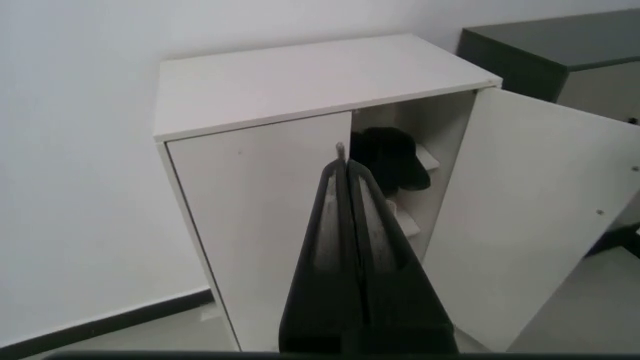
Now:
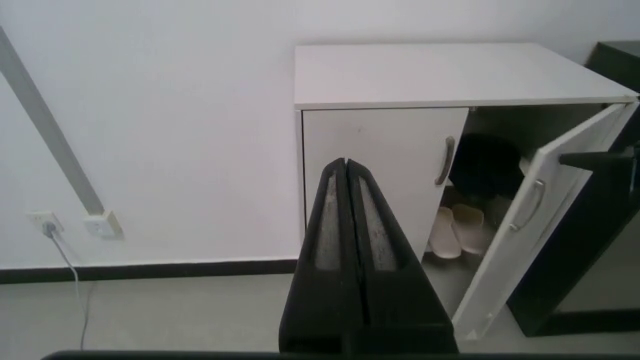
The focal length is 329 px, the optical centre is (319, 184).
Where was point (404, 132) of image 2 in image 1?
[290, 146]
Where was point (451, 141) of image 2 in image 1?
[341, 147]
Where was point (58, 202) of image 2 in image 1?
out of view
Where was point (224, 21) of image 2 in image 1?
[65, 42]
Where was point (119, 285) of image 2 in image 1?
out of view
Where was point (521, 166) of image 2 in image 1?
[418, 154]
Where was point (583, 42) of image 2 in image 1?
[451, 29]
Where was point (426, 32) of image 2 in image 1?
[304, 33]
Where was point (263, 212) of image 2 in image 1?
[172, 246]
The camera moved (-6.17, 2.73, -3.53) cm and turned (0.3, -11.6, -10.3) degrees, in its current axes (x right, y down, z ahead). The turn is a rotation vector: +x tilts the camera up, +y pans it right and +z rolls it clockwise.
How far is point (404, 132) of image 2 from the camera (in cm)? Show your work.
In image 1: (290, 146)
Lens distortion: small
With the camera's turn undone = (290, 146) rotated by (-0.3, 11.6, 10.3) degrees = (364, 149)
Parallax in x = 364 - 404 = -40 px
Pixels from centre = 364 - 319 = 45 px
Depth = (focal length * move right - pixels from centre * move ahead) / parallax = (329 * (-6.17) - 45 * (-3.53)) / (-40) = (-2029.93 - (-158.85)) / (-40) = -1871.08 / (-40) = 46.8 cm
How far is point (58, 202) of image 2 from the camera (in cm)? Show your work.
In image 1: out of view, so can't triangulate
Depth: about 83.3 cm
